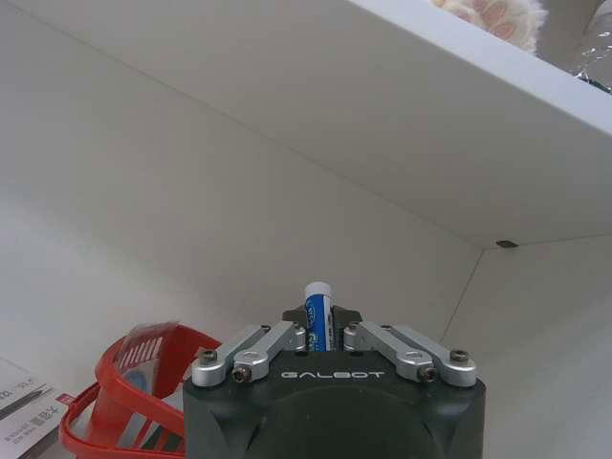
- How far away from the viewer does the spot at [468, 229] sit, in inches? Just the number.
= 14
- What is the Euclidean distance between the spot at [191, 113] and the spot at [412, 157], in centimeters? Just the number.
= 25
